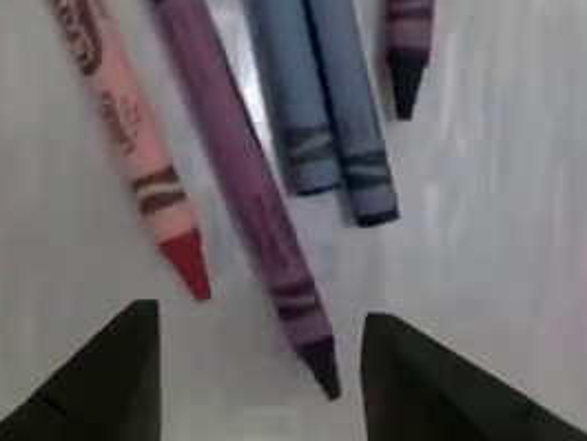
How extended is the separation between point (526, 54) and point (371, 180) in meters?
0.052

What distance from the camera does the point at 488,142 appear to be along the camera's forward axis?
168mm

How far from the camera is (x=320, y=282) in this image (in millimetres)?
158

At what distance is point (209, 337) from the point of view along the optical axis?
151mm

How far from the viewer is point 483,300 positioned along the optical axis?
17.0 centimetres

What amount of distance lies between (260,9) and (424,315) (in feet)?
0.246

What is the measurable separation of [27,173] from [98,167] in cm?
1.4

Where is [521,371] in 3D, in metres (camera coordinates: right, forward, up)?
(0.051, 0.173, -0.034)

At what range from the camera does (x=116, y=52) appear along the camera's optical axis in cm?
13.2

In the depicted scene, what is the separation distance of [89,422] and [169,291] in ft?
0.269

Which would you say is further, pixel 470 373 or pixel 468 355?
pixel 468 355

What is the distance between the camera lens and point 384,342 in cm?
9.4

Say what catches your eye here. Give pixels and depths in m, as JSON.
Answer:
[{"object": "purple crayon", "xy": [231, 149], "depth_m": 0.140}]

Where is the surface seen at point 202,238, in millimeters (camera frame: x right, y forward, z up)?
(-19, 149, -4)

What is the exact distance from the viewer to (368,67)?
0.158 m

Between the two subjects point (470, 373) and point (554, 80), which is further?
point (554, 80)

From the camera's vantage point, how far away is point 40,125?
139mm
